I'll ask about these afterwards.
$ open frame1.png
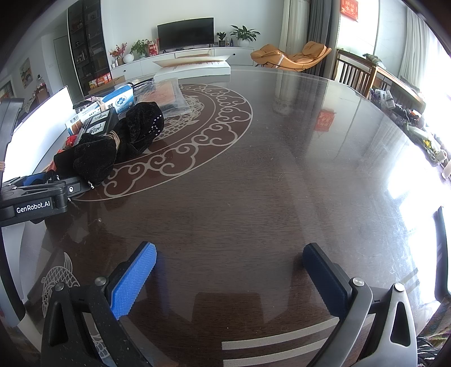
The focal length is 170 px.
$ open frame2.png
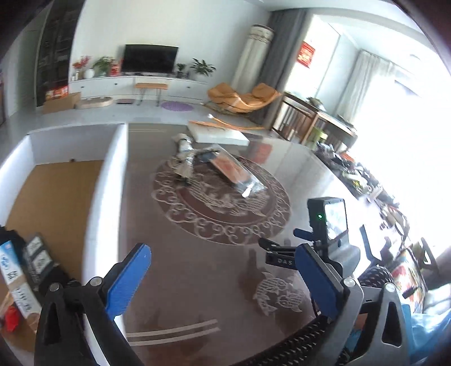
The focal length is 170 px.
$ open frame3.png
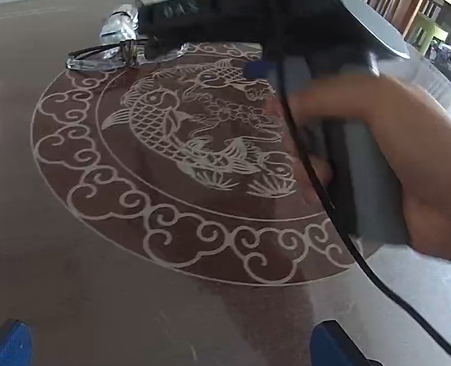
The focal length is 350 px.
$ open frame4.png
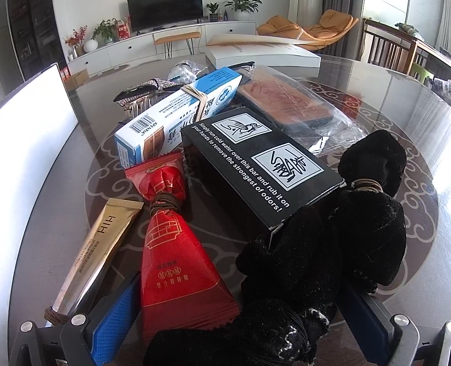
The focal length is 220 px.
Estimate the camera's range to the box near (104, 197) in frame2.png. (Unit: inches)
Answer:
7.0
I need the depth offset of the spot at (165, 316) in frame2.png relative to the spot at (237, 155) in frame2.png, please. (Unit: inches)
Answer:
-14.7
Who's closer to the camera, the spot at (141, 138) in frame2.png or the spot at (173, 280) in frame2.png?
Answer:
spot at (173, 280) in frame2.png
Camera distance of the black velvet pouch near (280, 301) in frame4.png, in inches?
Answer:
2.7
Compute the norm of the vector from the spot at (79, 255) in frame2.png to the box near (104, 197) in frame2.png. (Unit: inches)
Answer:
5.0
